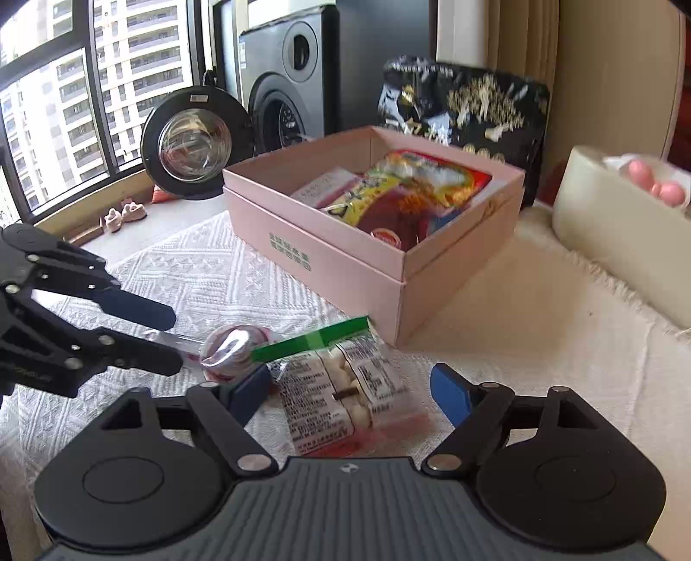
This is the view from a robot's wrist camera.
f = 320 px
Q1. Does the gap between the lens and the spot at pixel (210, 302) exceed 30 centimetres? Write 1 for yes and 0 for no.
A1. 0

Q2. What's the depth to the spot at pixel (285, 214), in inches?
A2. About 8.3 inches

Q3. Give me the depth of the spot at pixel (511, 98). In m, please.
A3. About 0.271 metres

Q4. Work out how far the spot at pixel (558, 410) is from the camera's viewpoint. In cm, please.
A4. About 6.8 centimetres

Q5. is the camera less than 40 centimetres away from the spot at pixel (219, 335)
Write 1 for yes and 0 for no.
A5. 1

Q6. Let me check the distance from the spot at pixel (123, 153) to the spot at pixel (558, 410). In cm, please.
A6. About 220.1 centimetres

